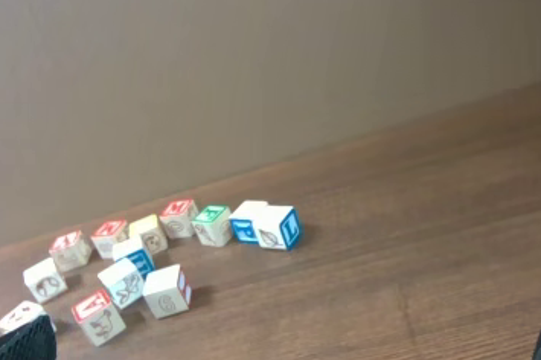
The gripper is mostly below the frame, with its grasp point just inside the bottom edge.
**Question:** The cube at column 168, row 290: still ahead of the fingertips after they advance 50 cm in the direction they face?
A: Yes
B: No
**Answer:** B

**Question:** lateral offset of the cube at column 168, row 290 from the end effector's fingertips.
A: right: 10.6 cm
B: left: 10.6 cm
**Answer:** B

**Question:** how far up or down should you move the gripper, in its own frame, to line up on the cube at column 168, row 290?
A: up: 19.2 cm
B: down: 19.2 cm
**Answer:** B

